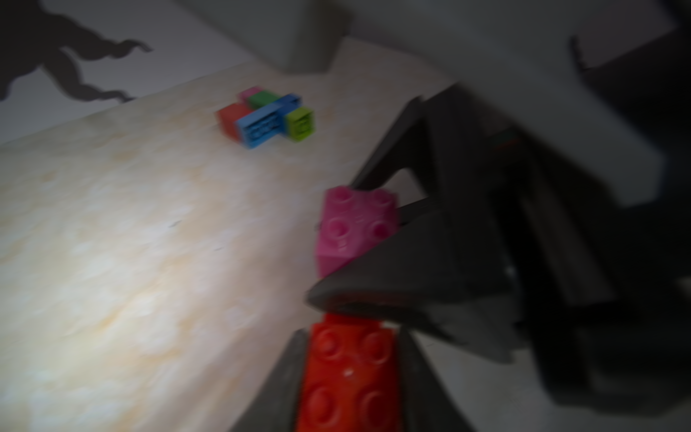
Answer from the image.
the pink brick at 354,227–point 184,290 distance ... 17.7 centimeters
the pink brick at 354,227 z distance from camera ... 9.4 centimeters
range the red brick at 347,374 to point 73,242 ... 28.6 centimeters
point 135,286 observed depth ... 19.5 centimeters
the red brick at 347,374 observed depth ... 8.0 centimeters
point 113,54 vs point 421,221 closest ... point 421,221
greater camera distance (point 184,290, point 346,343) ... point 184,290
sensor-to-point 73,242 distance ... 21.9 centimeters
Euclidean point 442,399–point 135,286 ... 23.7 centimeters
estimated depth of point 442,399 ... 6.3 centimeters
